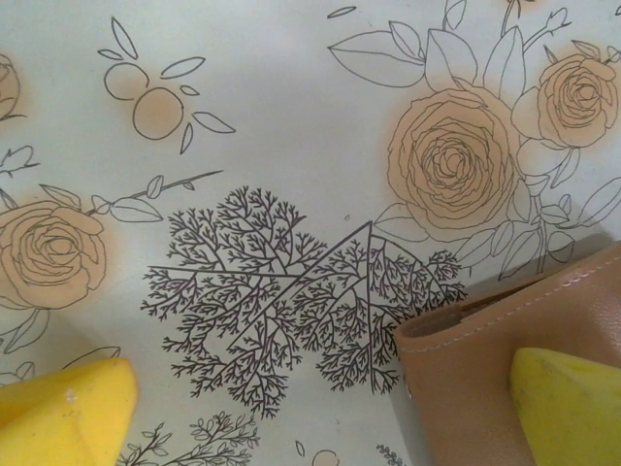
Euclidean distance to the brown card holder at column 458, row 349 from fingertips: 0.035 metres.
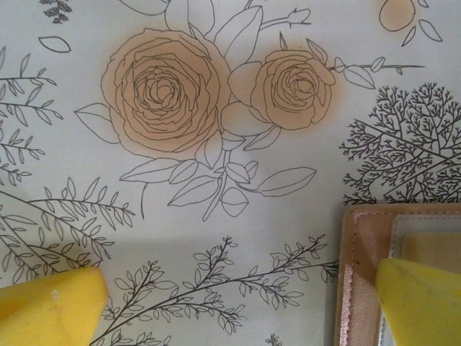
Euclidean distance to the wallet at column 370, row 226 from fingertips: 0.048 metres.
